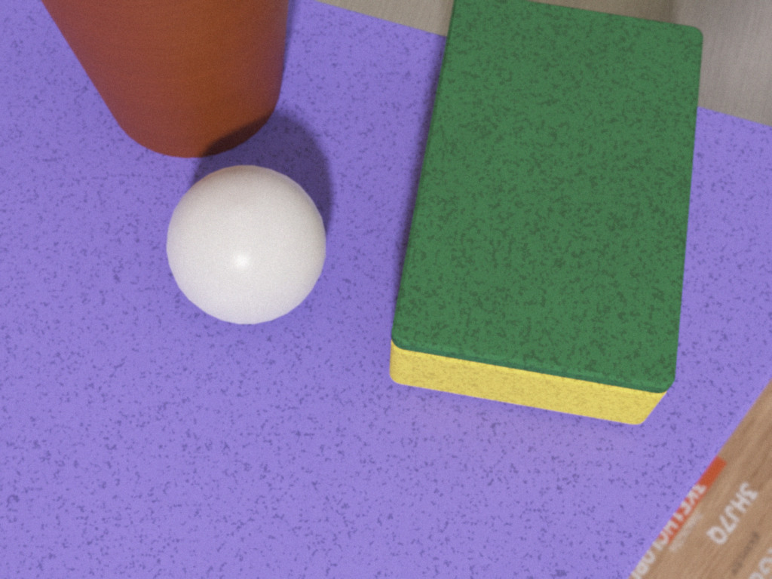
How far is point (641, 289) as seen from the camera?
0.296 m

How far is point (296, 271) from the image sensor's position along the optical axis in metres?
0.300

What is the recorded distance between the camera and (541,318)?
11.51 inches

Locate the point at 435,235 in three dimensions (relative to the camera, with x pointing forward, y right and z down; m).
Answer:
(0.301, 0.013, -0.014)

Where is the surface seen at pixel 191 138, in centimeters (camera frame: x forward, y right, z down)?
(33.5, -5.6, -4.4)

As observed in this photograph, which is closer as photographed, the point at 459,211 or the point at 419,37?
the point at 459,211

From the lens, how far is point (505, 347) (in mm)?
289

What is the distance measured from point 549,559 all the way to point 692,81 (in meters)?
0.136

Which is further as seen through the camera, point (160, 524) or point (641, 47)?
point (641, 47)

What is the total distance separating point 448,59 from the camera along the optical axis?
32.2cm

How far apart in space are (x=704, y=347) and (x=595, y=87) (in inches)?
3.13

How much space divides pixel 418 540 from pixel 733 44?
187mm

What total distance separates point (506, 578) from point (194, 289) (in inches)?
4.35

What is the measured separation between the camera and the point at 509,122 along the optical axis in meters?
0.315

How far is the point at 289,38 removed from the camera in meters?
0.366

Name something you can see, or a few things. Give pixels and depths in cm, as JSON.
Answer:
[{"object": "sponge", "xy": [552, 211], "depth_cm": 30.4}]

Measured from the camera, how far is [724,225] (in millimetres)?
342

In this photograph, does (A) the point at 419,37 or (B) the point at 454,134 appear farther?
(A) the point at 419,37
